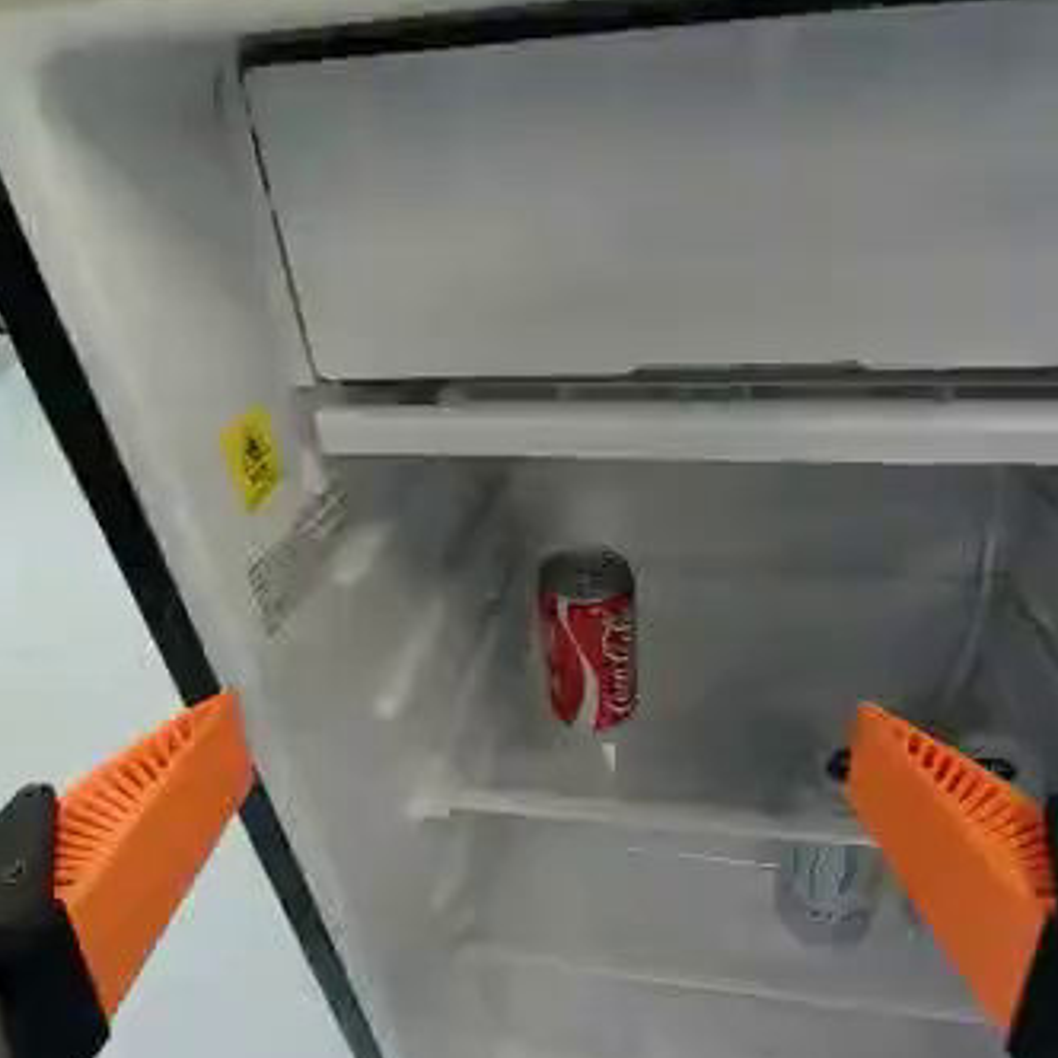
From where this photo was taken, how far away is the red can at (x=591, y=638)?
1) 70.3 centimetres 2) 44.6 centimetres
2

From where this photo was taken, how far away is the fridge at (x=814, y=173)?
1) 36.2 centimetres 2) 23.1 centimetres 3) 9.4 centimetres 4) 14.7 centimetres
2

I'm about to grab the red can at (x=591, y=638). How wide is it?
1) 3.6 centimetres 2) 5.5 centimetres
2

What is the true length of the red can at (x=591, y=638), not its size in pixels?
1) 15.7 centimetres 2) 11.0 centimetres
2

